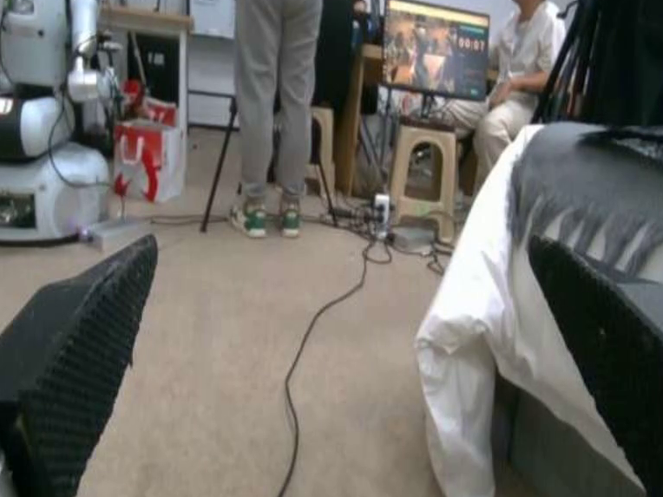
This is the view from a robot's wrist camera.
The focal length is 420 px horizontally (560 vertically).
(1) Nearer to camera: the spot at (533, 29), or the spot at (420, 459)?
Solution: spot at (420, 459)
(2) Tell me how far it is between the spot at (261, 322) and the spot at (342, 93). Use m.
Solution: 1.49
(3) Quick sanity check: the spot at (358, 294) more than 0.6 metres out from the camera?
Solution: Yes.
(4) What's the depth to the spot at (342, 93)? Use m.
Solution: 2.43
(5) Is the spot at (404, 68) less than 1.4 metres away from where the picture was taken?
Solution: No.
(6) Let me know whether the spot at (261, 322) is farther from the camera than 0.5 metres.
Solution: Yes.
